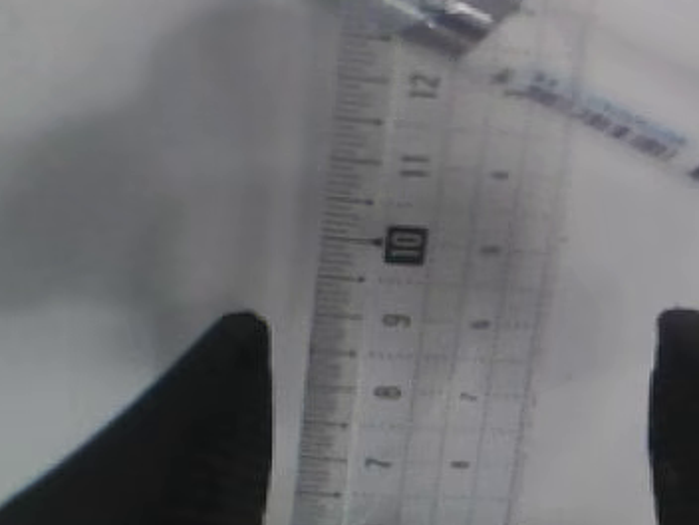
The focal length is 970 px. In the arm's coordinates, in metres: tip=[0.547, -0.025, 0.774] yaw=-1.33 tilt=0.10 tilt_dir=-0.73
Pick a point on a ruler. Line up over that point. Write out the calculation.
Ruler: pixel (455, 197)
Spot straight below the gripper: (456, 338)
Offset right in the picture ≈ 0.000 m
Offset up in the picture ≈ 0.020 m
Picture right, in the arm's axes = (cos(yaw), sin(yaw)) = (cos(-1.33), sin(-1.33)) = (0.238, -0.971)
Picture up, in the arm's axes = (-sin(yaw), cos(yaw)) = (0.971, 0.238)
Move = offset right * picture right + offset up * picture up = 0.000 * (0.238, -0.971) + 0.020 * (0.971, 0.238) = (0.019, 0.005) m
New position = tip + move = (0.547, -0.025) + (0.019, 0.005) = (0.566, -0.020) m
Length of the move = sqrt(0.019^2 + 0.005^2) = 0.01965 m
Lined up before the move (within 0.02 m)? 0.01965 < 0.02, so yes
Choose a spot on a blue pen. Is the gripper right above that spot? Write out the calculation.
Blue pen: pixel (485, 38)
Spot straight below the gripper: (456, 338)
Offset right in the picture ≈ 0.004 m
Offset up in the picture ≈ 0.040 m
Picture right, in the arm's axes = (cos(yaw), sin(yaw)) = (cos(-1.33), sin(-1.33)) = (0.238, -0.971)
Picture up, in the arm's axes = (-sin(yaw), cos(yaw)) = (0.971, 0.238)
Move = offset right * picture right + offset up * picture up = 0.004 * (0.238, -0.971) + 0.040 * (0.971, 0.238) = (0.040, 0.006) m
New position = tip + move = (0.547, -0.025) + (0.040, 0.006) = (0.587, -0.019) m
Length of the move = sqrt(0.040^2 + 0.006^2) = 0.040 m
Lined up (within 0.02 m)? 0.040 >= 0.02, so no
